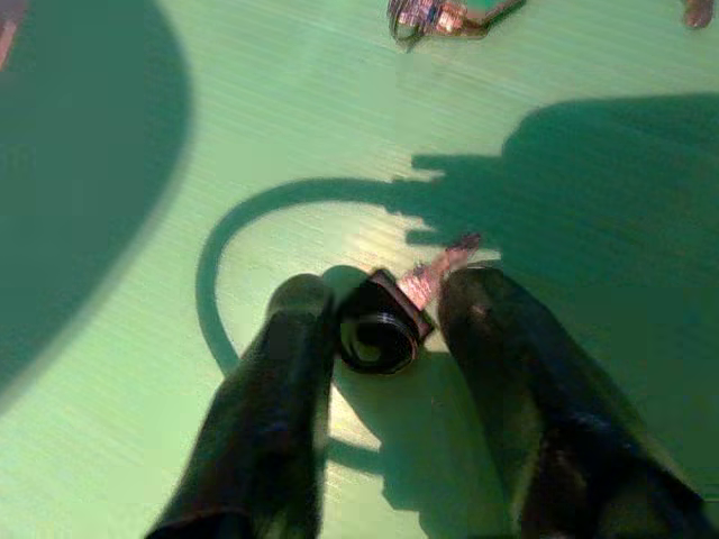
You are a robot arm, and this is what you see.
1. What is the direct line distance between the surface at x=331, y=75 and the surface at x=656, y=319?
Options: 6 centimetres | 4 centimetres | 15 centimetres | 9 centimetres
9 centimetres
2. Less than 20 centimetres between the lens and the surface at x=331, y=75?
Options: Yes | No
Yes
3. Camera distance of the small black key near x=379, y=323?
Options: 4 centimetres | 8 centimetres | 11 centimetres | 6 centimetres
11 centimetres
4. Give me the direct distance from the surface at x=358, y=111 to the small black key near x=379, y=323.
Options: 10 centimetres | 3 centimetres | 5 centimetres
5 centimetres
5. How far away from the viewer does the surface at x=379, y=426 sit?
Options: 6 centimetres | 2 centimetres | 11 centimetres | 3 centimetres
11 centimetres
6. I want to know how far the surface at x=688, y=332 is from the surface at x=379, y=426.
Options: 5 centimetres | 7 centimetres
7 centimetres
